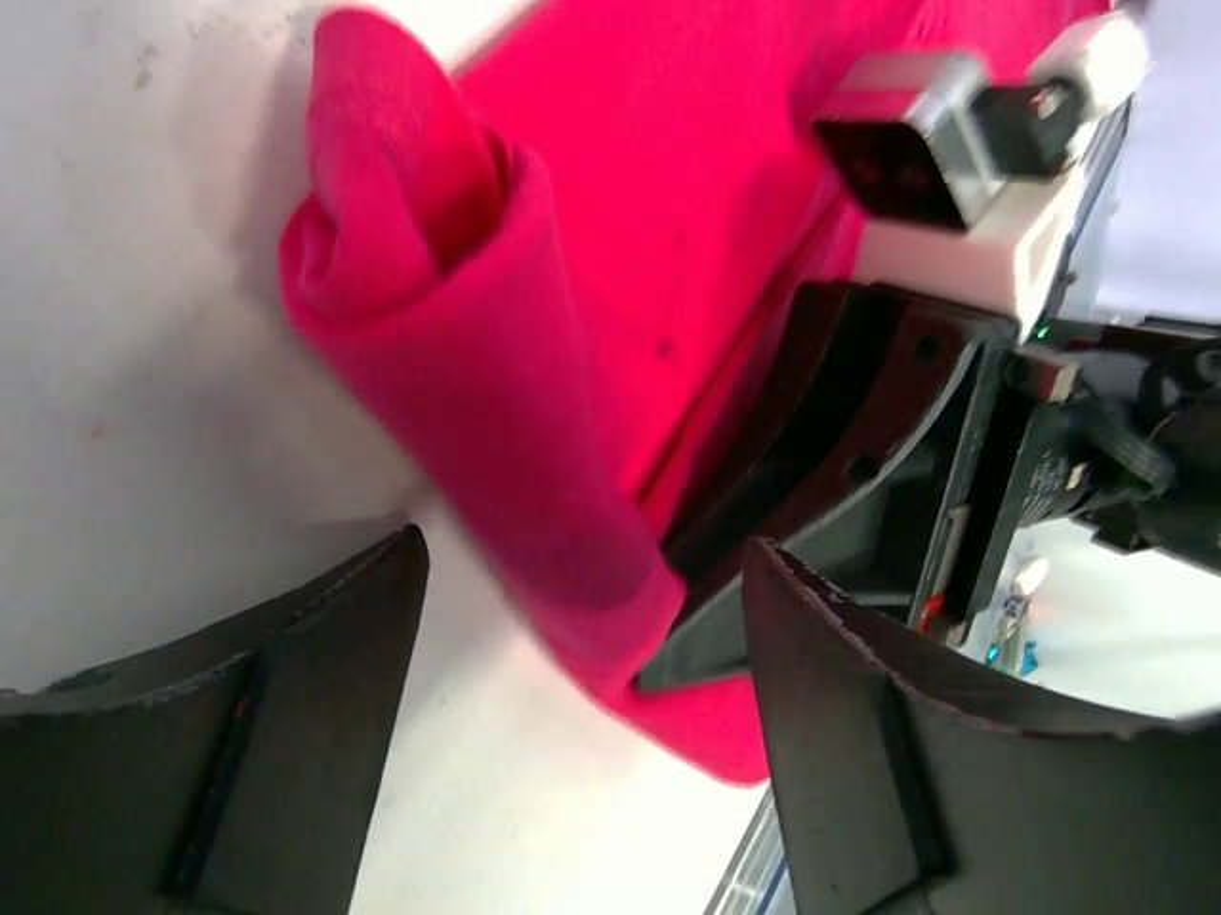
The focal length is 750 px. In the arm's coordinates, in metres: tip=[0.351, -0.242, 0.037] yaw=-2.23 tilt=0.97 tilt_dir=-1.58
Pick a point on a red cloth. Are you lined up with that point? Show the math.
Red cloth: pixel (548, 290)
Where the gripper would land if it went straight down: (573, 549)
Gap right in the picture ≈ -0.012 m
Gap up in the picture ≈ 0.053 m
Picture right, in the arm's axes = (cos(yaw), sin(yaw)) = (cos(-2.23), sin(-2.23)) = (-0.612, -0.790)
Picture up, in the arm's axes = (-sin(yaw), cos(yaw)) = (0.790, -0.612)
Move = gap right × picture right + gap up × picture up = -0.012 × (-0.612, -0.790) + 0.053 × (0.790, -0.612) = (0.049, -0.023) m
New position = tip + move = (0.351, -0.242) + (0.049, -0.023) = (0.400, -0.265) m
Distance to move = √(0.049² + (-0.023)²) = 0.054 m
Lined up (within 0.02 m)? 0.054 ≥ 0.02, so no
